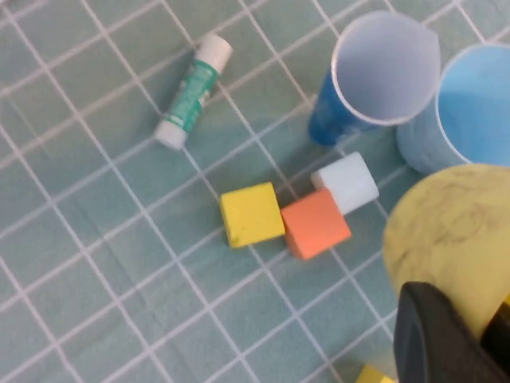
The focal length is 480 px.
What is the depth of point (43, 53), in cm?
35.8
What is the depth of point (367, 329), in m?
0.353
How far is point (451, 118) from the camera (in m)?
0.365
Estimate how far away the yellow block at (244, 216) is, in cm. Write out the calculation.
Physical size: about 3.7 cm
Edge pixels: (223, 222), (278, 208)
Apparent size = sqrt((278 - 223)^2 + (222 - 208)^2) = 57 px
Distance from the camera = focal length * physical size / apparent size = 480 * 3.7 / 57 = 31.2 cm
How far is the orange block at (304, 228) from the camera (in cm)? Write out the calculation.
Physical size: about 4.1 cm
Edge pixels: (286, 239), (339, 210)
Apparent size = sqrt((339 - 286)^2 + (239 - 210)^2) = 60 px
Distance from the camera = focal length * physical size / apparent size = 480 * 4.1 / 60 = 32.8 cm
